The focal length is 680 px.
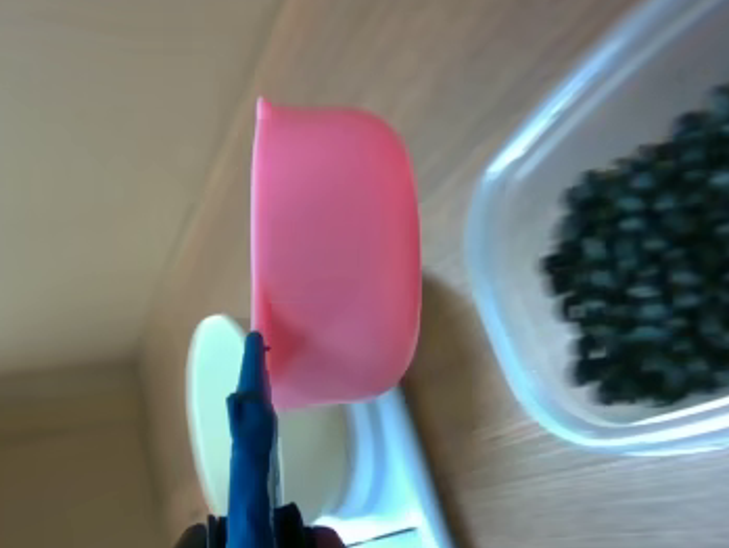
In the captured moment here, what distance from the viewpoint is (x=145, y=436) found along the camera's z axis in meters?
1.18

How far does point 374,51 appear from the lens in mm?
453

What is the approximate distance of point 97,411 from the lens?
1.16 metres

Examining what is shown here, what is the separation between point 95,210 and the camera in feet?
2.43

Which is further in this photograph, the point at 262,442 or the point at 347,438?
the point at 347,438

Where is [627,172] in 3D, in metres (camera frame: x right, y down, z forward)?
(0.094, -0.036, 0.265)

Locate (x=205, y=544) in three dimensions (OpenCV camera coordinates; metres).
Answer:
(-0.019, 0.033, 0.080)

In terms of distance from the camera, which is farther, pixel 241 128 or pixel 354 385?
pixel 241 128

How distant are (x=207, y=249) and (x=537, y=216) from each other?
0.56 meters

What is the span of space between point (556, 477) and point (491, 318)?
0.12 metres

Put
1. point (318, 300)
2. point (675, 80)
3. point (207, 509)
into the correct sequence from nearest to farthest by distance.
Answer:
point (318, 300)
point (675, 80)
point (207, 509)

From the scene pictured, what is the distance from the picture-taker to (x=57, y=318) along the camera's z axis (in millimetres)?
953

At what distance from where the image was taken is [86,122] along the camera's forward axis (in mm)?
611

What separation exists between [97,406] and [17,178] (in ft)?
2.08

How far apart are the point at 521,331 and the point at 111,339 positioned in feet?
3.14

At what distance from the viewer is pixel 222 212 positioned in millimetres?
726

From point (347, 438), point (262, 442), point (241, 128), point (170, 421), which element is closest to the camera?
point (262, 442)

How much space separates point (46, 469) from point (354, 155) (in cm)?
114.6

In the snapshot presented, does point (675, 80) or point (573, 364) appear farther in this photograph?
point (573, 364)

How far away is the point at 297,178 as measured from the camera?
5.54 inches

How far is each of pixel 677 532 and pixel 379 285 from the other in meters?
0.23

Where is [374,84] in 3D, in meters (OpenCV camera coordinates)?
(0.005, -0.123, 0.457)

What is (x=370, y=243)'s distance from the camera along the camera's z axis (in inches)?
5.54
